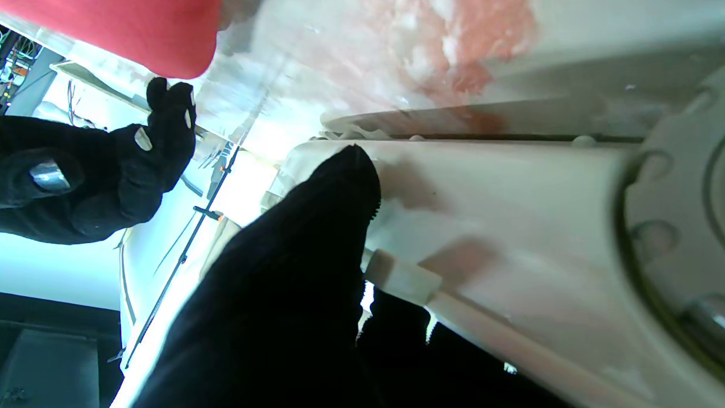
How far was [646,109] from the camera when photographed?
0.088 m

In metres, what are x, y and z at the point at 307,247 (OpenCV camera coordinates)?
(-0.012, 0.009, 0.070)

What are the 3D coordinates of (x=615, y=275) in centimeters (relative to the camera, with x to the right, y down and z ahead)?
(5.7, 1.6, 7.1)

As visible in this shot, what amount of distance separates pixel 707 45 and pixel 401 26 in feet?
0.242

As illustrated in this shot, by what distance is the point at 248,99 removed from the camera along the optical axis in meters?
0.267

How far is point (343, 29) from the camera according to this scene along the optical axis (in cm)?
11.8

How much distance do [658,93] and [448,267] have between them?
73mm

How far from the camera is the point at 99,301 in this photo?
3.436 m

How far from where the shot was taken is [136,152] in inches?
7.79

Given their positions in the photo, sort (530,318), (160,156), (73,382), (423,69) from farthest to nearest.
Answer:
(73,382), (160,156), (423,69), (530,318)

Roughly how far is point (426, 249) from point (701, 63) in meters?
0.084

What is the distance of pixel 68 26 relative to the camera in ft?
0.309

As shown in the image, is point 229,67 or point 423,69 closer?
point 423,69

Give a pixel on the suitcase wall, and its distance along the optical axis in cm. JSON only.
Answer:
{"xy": [515, 214], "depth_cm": 9.2}

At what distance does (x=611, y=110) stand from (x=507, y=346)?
0.075 metres

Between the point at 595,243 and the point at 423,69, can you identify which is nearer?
the point at 595,243

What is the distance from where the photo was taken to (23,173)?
141mm

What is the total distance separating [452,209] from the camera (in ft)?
0.358
